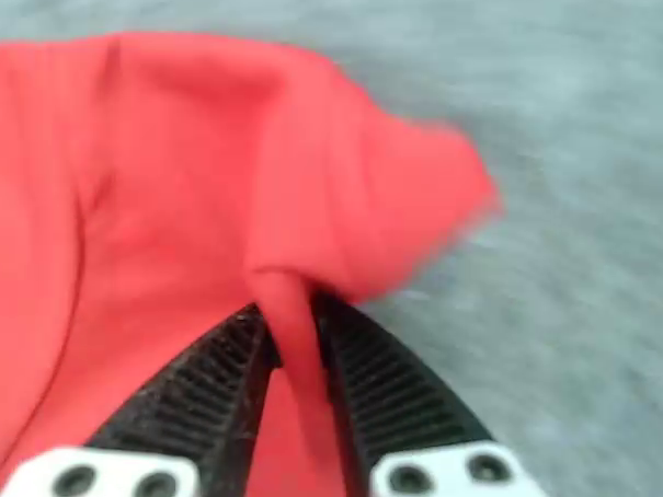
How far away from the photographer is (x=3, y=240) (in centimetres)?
13.2

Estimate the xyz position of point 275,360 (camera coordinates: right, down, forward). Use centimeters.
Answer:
(-1.4, 2.8, 12.3)

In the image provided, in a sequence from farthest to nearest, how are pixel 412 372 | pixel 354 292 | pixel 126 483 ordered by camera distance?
pixel 354 292 > pixel 412 372 > pixel 126 483

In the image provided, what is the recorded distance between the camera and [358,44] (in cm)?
10.5

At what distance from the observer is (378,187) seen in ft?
0.392

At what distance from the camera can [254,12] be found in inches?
4.11

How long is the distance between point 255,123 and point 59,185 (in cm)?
5.4

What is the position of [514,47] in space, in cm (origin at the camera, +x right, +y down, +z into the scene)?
(3.8, -4.2, 10.5)

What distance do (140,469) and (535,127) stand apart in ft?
0.332

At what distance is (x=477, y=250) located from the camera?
12.2cm

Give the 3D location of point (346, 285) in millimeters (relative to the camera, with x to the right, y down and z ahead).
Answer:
(4, 9, 124)

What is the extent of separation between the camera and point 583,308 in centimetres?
12.8

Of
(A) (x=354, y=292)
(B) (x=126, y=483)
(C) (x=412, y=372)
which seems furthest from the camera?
(A) (x=354, y=292)

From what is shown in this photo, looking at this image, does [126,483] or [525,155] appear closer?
[126,483]

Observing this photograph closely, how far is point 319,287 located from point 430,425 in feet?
0.154

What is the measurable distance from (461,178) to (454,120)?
0.049 ft

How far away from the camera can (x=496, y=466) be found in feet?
0.255

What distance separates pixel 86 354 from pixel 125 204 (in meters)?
0.046

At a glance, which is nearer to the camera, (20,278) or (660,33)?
(660,33)

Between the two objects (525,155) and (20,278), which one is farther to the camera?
(20,278)

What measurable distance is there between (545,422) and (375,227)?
76 mm

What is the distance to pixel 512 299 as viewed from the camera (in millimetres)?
127

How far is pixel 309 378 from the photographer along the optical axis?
0.412ft
